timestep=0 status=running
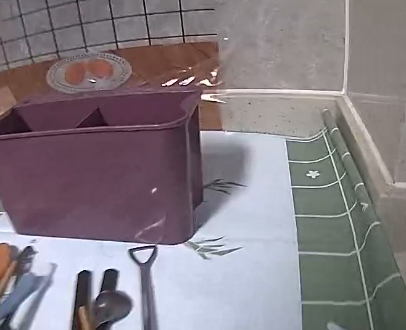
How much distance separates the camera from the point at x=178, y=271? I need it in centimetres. 27.8 centimetres
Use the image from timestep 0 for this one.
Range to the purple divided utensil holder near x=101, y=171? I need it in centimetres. 27.9 centimetres
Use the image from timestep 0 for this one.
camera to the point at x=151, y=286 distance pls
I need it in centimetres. 26.7 centimetres
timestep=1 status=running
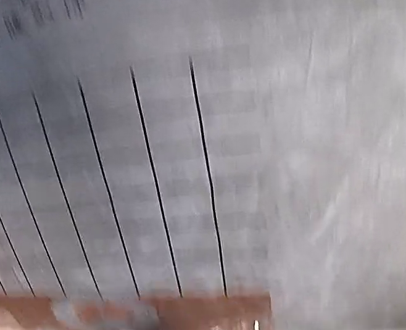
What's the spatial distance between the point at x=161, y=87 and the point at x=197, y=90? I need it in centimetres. 2.5 centimetres
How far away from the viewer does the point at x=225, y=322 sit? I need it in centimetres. 32.5 centimetres
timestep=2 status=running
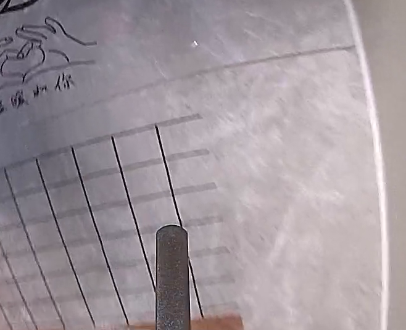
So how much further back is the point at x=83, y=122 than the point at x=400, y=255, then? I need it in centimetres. 4.4 centimetres
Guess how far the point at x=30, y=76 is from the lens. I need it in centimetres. 32.6 centimetres
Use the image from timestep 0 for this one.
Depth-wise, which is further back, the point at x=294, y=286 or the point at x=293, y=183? the point at x=293, y=183
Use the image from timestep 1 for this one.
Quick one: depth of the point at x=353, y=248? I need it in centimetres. 28.2 centimetres
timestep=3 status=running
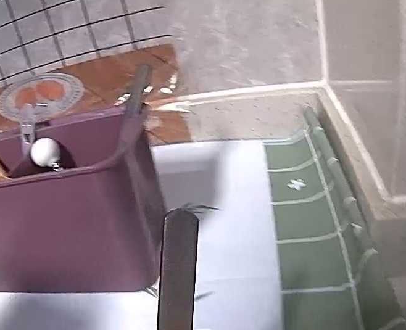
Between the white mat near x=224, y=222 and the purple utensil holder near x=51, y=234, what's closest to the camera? the purple utensil holder
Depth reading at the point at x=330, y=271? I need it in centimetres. 24.1 centimetres
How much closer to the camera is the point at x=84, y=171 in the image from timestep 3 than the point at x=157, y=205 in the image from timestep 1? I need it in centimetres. 9.1 centimetres
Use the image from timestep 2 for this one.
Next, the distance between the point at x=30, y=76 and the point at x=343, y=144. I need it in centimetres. 28.6 centimetres
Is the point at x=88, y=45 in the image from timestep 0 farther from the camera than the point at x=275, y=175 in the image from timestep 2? yes
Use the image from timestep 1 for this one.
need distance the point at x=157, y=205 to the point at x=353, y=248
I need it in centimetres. 16.0 centimetres
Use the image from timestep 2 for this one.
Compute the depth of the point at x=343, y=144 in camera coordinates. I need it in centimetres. 31.0 centimetres
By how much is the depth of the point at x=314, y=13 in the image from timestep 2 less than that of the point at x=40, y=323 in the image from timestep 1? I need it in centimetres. 7.7 centimetres
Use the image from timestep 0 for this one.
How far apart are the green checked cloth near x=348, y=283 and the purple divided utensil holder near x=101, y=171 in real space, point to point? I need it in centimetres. 20.1 centimetres
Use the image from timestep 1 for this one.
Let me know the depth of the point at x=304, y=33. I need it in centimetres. 23.2 centimetres
